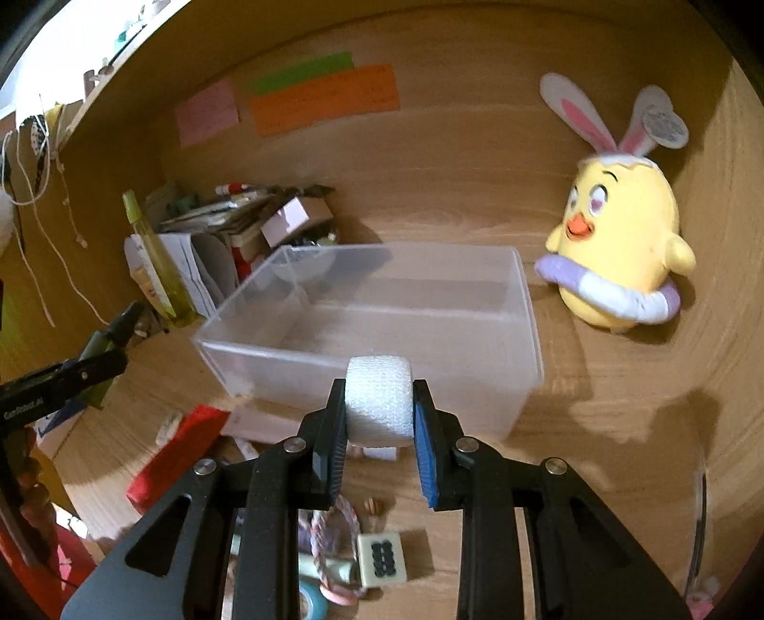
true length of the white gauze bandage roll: 4 cm.
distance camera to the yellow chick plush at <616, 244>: 18 cm.
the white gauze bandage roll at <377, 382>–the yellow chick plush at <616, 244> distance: 23 cm.
